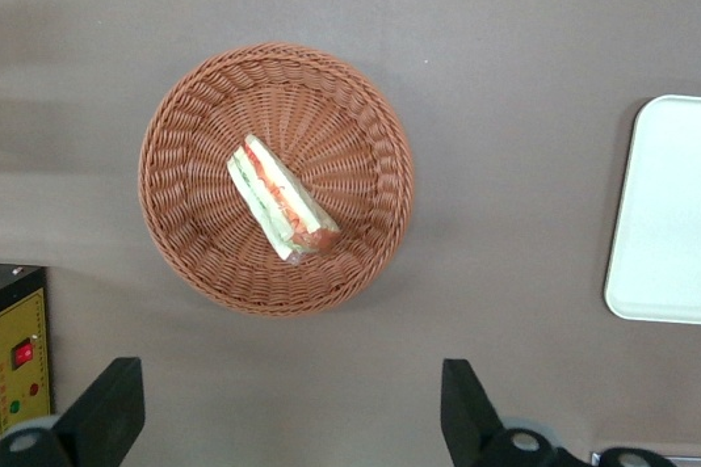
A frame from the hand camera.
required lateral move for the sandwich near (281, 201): left
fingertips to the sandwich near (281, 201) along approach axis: 34.0 centimetres
